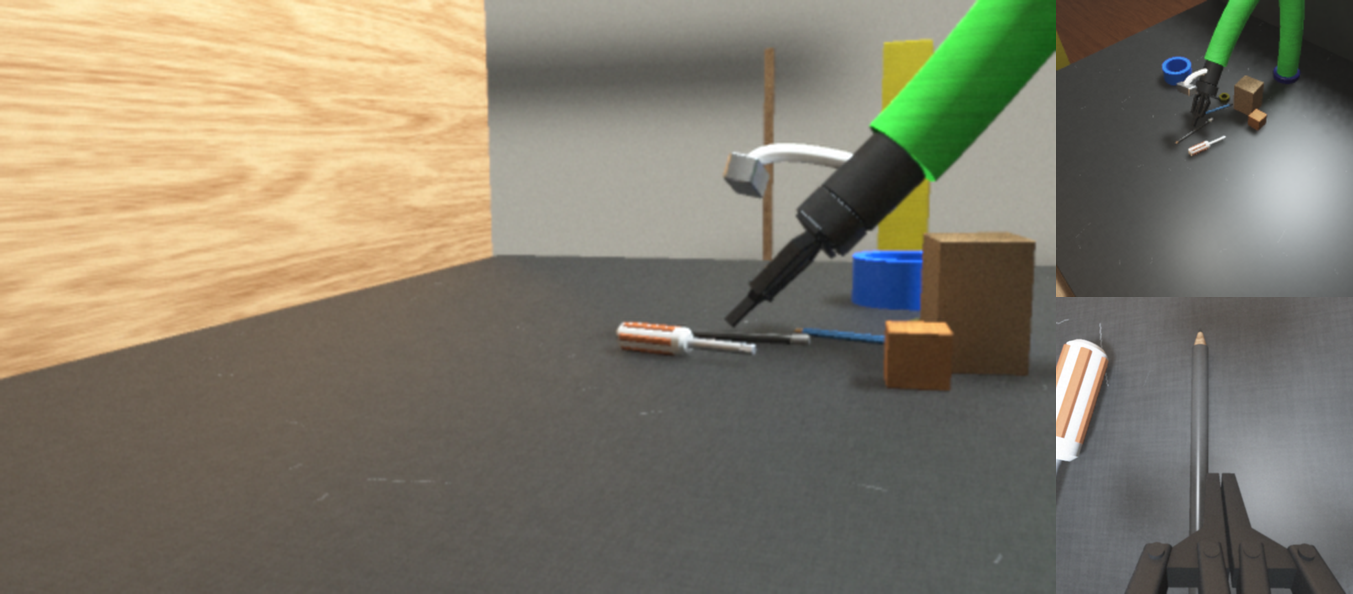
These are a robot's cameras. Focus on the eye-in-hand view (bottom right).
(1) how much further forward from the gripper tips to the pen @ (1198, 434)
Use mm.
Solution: 20
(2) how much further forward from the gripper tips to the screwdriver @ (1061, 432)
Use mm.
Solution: 25
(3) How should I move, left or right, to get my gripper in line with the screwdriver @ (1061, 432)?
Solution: left
